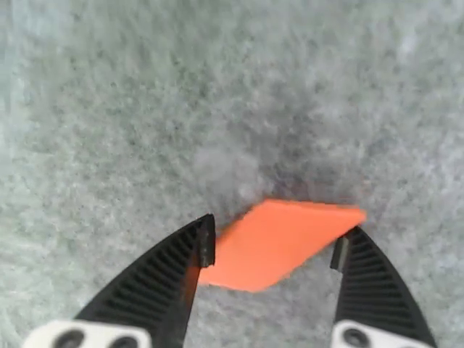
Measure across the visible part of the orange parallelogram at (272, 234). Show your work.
Actual size: about 2.9 cm
Edge pixels: (253, 207), (296, 267)
Size in the image = sqrt((296 - 253)^2 + (267 - 207)^2) = 74 px
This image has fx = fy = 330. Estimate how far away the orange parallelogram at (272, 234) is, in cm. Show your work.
Distance from the camera = focal length * actual size / size in the image = 330 * 2.9 / 74 = 12.9 cm
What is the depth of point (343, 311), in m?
0.083
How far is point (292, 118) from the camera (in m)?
0.113
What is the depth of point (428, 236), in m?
0.116
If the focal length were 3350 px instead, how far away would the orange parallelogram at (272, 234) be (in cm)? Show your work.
Distance from the camera = focal length * actual size / size in the image = 3350 * 2.9 / 74 = 131.3 cm
